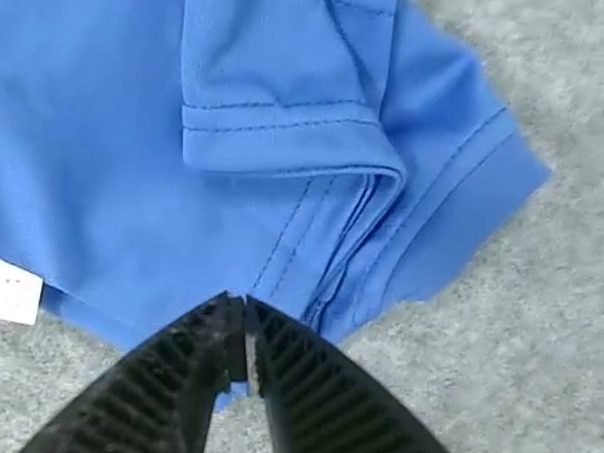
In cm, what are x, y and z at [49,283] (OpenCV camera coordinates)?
(-8.3, 1.9, 20.0)

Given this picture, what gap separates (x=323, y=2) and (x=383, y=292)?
92 millimetres

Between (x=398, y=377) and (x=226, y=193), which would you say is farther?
(x=398, y=377)

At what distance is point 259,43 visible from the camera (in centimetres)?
17.8

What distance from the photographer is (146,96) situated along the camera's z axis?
0.613 ft

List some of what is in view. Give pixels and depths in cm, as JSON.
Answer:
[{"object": "doubled-over sleeve", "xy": [269, 76], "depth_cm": 18.0}, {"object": "small white tag", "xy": [14, 291], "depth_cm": 20.1}, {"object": "blue shirt", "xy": [35, 104], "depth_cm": 18.6}]

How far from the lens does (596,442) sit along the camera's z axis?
24.9cm

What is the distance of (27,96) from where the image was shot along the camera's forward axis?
0.608ft

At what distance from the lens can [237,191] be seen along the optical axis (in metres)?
0.195

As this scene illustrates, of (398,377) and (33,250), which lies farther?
(398,377)

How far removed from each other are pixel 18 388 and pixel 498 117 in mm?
186

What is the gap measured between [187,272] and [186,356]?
0.295 feet

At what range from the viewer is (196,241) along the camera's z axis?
19.9 centimetres

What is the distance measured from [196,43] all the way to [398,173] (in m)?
0.068

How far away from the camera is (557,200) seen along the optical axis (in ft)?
0.703

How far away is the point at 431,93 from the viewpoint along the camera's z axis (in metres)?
0.194

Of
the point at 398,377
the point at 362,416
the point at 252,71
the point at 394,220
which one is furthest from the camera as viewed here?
the point at 398,377

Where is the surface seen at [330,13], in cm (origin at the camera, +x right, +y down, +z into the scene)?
(0.8, -6.1, 18.2)
